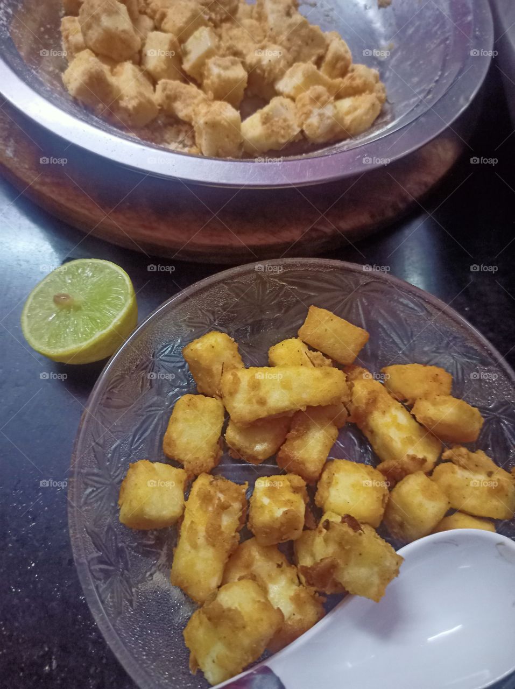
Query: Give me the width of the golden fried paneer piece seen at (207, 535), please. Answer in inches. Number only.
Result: 0.7
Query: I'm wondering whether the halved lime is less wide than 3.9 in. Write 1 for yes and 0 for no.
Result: 1
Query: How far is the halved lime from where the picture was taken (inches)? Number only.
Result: 9.8
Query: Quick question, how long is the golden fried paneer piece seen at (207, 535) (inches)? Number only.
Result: 1.5
